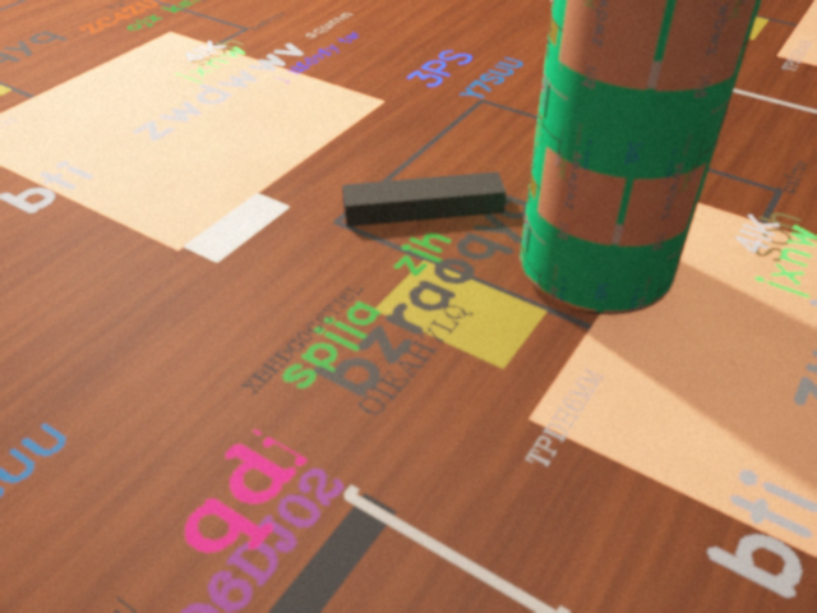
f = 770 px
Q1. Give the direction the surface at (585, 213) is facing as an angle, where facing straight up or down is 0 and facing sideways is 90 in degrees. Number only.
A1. 90

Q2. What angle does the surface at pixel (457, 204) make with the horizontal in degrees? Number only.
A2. 90

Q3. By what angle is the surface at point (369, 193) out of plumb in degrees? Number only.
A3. 90

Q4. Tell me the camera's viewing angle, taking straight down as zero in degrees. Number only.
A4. 47

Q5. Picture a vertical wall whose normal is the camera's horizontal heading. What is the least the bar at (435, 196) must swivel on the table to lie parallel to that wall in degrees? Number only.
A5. 8

